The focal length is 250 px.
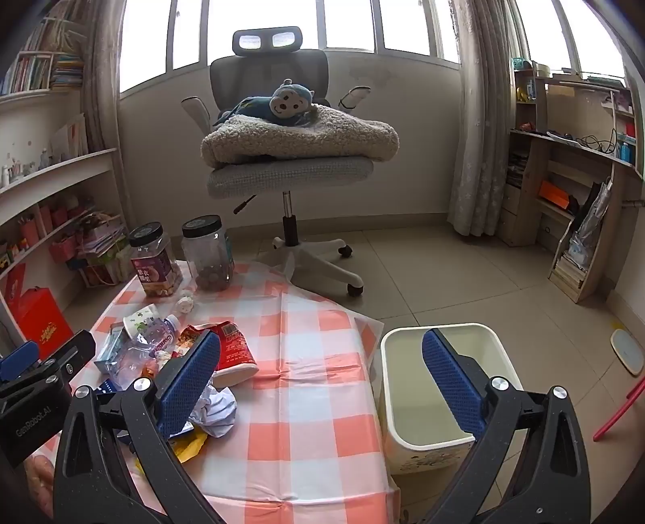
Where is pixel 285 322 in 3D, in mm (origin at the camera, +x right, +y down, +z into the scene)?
(-68, 107, 442)

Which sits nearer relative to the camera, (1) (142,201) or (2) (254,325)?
(2) (254,325)

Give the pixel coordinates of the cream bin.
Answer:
(432, 388)

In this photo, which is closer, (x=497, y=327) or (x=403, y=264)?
(x=497, y=327)

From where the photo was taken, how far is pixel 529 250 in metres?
1.179

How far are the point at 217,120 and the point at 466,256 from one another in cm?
130.6

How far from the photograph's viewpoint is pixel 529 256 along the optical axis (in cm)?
111.3

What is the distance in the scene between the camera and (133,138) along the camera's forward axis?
0.993 metres

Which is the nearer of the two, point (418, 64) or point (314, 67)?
point (314, 67)

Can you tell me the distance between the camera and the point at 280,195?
1340mm

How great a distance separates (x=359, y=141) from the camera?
606 millimetres

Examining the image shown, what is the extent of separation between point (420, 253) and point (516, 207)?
28.07 inches

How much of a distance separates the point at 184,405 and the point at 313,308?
414 millimetres

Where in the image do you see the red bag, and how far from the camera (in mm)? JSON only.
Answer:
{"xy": [234, 350], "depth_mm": 331}

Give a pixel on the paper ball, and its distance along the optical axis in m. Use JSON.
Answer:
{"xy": [216, 409], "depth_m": 0.256}

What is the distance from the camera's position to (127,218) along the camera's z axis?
114.5 centimetres

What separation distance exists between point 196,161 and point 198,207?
0.273 m

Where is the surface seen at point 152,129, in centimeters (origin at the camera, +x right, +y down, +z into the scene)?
(-96.1, -75.3, 100.4)

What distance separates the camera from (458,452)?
9.26 inches

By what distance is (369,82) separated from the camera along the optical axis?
1.075 meters
